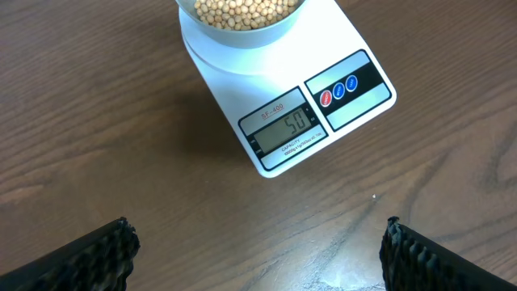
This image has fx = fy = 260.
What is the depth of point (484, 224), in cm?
23.8
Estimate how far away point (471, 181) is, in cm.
24.5
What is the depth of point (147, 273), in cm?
24.5
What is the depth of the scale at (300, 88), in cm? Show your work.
Actual size ~ 14.9 cm
Opposite edges: (217, 99), (348, 20)
Size in the image = sqrt((348 - 217)**2 + (99 - 20)**2) = 153 px
Distance from the camera = focal length * actual size / size in the image = 260 * 14.9 / 153 = 25.3 cm
